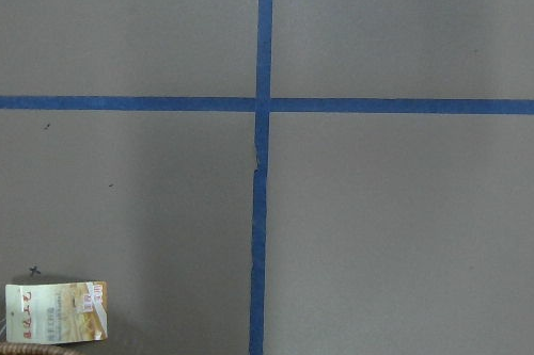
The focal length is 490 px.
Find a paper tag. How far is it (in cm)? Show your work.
Location: (51, 312)
Opposite edges: (7, 314), (106, 311)
Size in the image = sqrt((106 - 7)**2 + (314 - 311)**2) = 99 px
Actual size ~ 7.0 cm
Distance = focal length * actual size / size in the image = 490 * 7.0 / 99 = 34.6 cm
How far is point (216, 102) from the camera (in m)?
0.354
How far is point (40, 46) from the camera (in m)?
0.365
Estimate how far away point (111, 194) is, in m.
0.360
